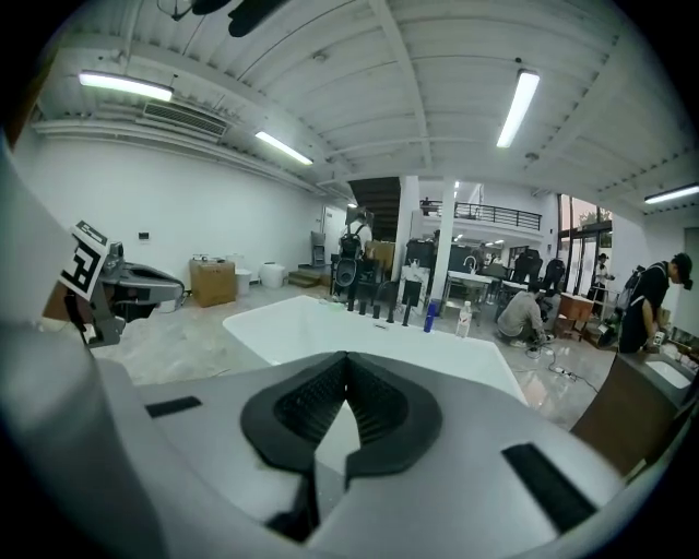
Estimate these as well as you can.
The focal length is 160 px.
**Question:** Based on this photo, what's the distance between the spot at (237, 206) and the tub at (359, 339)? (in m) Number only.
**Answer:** 3.33

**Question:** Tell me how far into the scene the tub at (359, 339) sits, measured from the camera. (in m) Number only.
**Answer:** 1.01

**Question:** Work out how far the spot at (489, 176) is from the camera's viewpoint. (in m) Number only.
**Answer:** 1.90

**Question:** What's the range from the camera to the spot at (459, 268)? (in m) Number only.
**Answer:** 2.50

